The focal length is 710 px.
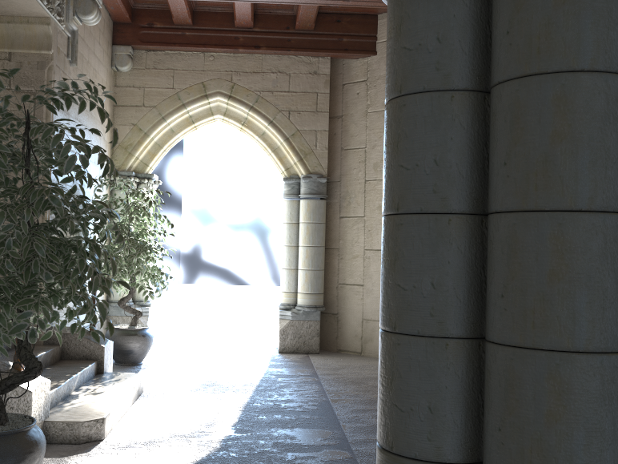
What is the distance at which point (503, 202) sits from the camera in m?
1.26

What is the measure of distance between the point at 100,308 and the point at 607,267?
1885mm

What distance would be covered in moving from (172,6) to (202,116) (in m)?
1.19

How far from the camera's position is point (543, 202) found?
1.20 meters

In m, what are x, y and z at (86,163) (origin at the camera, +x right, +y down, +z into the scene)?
(-0.78, -0.24, 2.47)

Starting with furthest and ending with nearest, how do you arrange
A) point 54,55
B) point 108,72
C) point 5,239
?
point 108,72, point 54,55, point 5,239

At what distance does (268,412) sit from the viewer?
171 inches

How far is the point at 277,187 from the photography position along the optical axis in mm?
8865

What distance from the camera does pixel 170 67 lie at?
6.95 m

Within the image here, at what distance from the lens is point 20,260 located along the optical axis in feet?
7.94

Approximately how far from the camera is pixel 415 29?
4.53ft

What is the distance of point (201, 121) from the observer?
712 cm

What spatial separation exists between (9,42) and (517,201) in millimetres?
4486

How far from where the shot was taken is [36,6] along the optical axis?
4574 millimetres

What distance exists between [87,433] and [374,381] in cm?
261

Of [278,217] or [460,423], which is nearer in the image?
[460,423]

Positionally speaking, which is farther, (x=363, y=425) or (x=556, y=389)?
(x=363, y=425)

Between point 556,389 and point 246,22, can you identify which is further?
point 246,22

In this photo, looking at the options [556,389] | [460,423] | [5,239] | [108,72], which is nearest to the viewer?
[556,389]

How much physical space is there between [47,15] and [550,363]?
14.7 feet

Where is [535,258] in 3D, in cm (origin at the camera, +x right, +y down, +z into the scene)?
(38, 4, 121)

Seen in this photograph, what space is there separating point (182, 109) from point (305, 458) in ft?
14.5

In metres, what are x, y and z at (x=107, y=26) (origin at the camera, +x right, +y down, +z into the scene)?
(-1.87, -1.91, 6.56)
